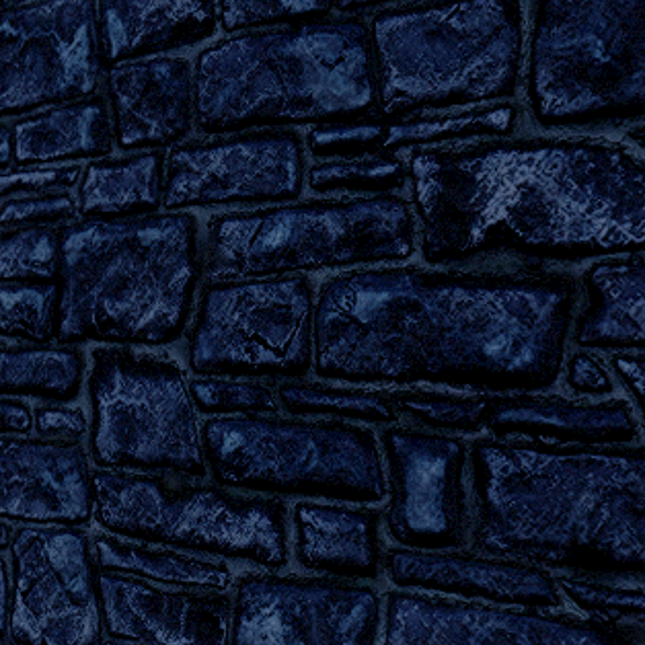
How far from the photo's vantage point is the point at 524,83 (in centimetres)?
218

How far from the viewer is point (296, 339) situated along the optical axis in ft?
8.83

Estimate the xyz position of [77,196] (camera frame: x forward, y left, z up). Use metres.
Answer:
(3.24, 1.18, 0.63)

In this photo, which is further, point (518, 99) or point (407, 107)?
point (407, 107)

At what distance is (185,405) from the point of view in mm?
2981

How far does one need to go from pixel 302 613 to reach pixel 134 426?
1087 mm

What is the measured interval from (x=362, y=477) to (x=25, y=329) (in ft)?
6.32

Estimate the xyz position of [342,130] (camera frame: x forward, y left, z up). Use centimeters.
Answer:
(254, -8, 77)

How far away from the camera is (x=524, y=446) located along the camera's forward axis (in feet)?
7.49

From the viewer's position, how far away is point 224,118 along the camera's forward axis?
2.80 m

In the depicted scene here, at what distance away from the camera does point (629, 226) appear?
6.75 feet

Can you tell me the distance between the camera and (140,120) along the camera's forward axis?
3.03 meters

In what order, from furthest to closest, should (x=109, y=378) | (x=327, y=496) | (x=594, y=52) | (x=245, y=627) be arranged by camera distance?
1. (x=109, y=378)
2. (x=245, y=627)
3. (x=327, y=496)
4. (x=594, y=52)

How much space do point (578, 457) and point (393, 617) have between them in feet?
3.05

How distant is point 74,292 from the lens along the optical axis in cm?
327

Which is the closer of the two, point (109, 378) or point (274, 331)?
point (274, 331)

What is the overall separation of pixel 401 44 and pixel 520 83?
1.64ft

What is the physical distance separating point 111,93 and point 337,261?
1.46 metres

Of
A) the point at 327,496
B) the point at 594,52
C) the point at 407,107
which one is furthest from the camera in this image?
the point at 327,496

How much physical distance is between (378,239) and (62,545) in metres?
2.16

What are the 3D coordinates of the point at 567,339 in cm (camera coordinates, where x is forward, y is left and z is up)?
(218, -83, -5)

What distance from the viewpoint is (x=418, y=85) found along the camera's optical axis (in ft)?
7.78

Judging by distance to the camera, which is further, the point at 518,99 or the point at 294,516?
the point at 294,516
